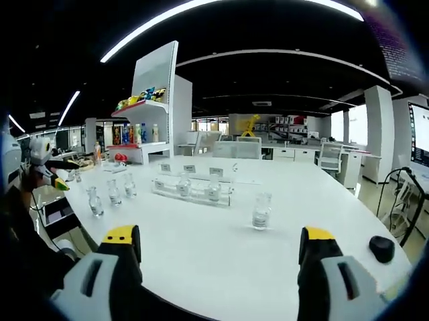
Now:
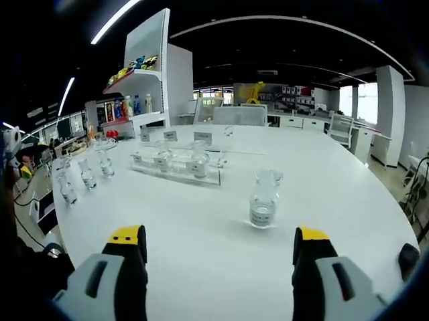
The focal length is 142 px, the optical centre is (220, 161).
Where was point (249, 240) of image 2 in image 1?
[253, 236]
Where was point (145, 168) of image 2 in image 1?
[165, 192]
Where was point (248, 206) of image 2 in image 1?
[251, 217]
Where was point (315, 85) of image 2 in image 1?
[307, 114]
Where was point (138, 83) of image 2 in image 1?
[147, 113]
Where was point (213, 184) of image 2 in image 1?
[224, 205]
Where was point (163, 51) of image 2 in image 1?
[170, 85]
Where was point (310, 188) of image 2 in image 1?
[294, 206]
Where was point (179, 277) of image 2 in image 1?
[213, 259]
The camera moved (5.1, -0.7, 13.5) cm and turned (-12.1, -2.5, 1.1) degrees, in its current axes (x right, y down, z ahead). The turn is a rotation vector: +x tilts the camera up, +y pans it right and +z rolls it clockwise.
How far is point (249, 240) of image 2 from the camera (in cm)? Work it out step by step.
Match in image 1: (253, 236)
Lens distortion: too large to triangulate
Estimated depth ≈ 18.2 cm
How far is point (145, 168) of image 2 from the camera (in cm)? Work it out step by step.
Match in image 1: (165, 192)
Lens distortion: too large to triangulate
Estimated depth ≈ 40.3 cm
